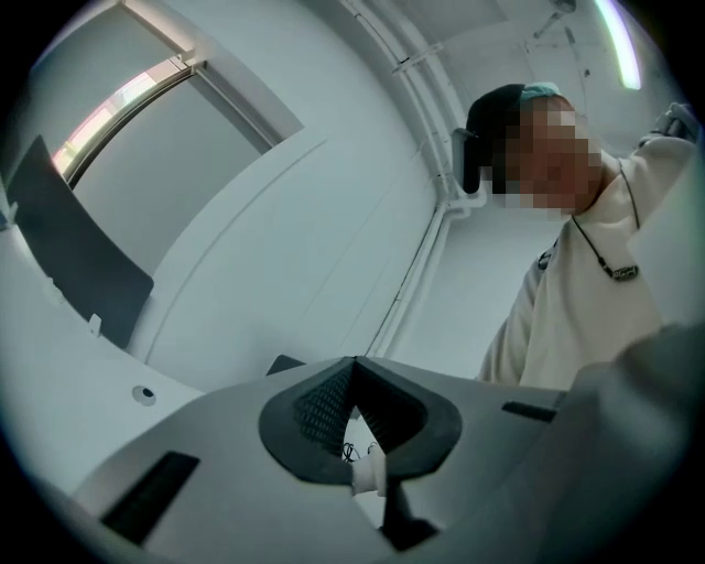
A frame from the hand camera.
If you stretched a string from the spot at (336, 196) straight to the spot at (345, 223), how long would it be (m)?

Looks like 0.139 meters.

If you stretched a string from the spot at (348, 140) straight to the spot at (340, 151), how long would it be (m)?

Looks like 0.107 meters.

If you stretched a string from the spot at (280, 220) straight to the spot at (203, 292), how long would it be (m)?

Looks like 0.379 meters.

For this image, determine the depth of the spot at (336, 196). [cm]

The spot at (336, 196) sits about 76.8 centimeters away.

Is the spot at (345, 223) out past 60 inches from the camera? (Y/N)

N

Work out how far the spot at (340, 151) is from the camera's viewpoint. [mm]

Looks like 743 millimeters.

